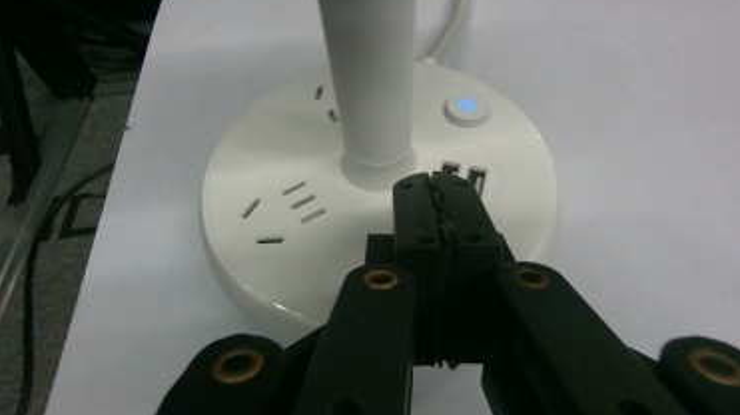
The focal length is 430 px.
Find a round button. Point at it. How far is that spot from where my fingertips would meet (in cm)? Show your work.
Where the fingertips would meet: at (426, 224), depth ~ 11.4 cm
Round button: at (467, 106), depth ~ 15.6 cm
Ahead = object depth - fingertip depth = 15.6 - 11.4 = 4.2 cm
Right of the fingertips ~ 1.9 cm
Down from the fingertips ~ -4.0 cm
Total distance = sqrt(ahead**2 + right**2 + down**2) = sqrt(4.2**2 + 1.9**2 + (-4.0)**2) = 6.1 cm
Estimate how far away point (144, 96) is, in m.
0.214
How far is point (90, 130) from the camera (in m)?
1.131
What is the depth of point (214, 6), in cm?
26.3
